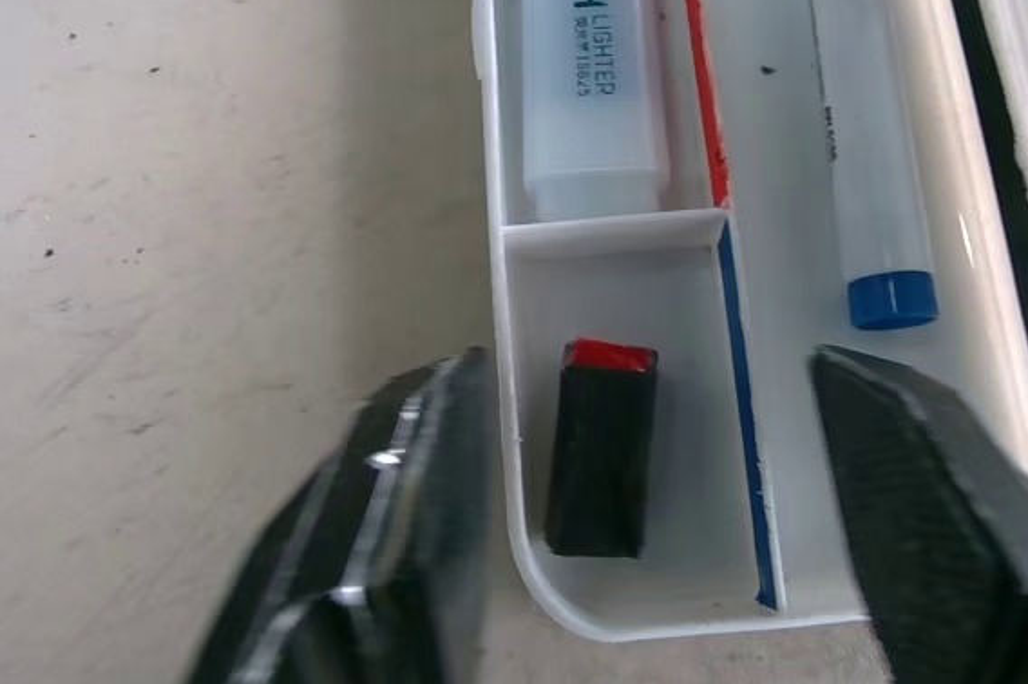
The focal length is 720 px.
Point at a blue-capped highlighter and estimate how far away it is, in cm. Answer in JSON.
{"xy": [589, 24], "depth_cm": 12.4}
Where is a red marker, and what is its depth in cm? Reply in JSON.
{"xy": [603, 447], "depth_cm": 10.7}
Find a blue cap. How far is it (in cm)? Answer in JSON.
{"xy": [893, 301], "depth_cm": 11.2}
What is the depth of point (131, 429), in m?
0.12
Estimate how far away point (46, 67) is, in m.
0.14
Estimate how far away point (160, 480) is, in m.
0.12
